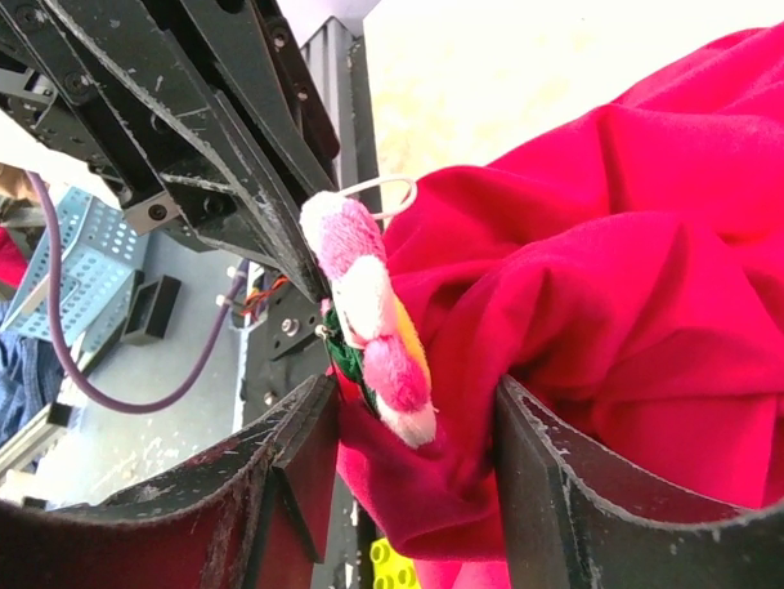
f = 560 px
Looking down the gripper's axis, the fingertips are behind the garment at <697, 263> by 3 centimetres.
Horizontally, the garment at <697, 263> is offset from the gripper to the right.
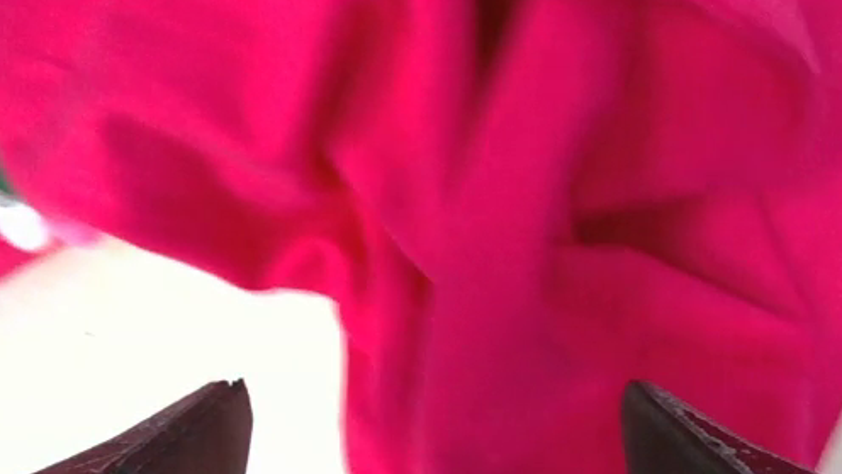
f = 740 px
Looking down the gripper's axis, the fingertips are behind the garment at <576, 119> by 3 centimetres.
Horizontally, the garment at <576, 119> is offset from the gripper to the right.
